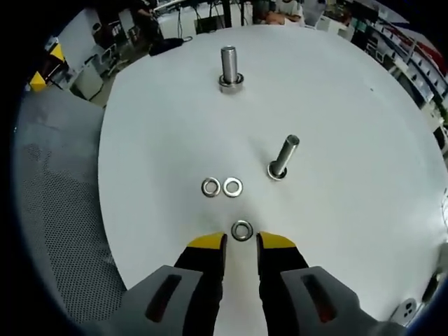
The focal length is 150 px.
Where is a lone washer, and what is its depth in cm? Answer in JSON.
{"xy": [242, 230], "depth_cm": 12.3}
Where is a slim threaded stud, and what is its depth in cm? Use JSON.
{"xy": [283, 157], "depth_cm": 10.3}
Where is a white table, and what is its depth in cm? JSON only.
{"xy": [349, 210], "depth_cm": 12.1}
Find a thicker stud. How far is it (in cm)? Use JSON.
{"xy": [229, 67], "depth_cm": 15.4}
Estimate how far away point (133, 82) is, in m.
0.24
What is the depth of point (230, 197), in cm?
13.5
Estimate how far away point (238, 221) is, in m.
0.13
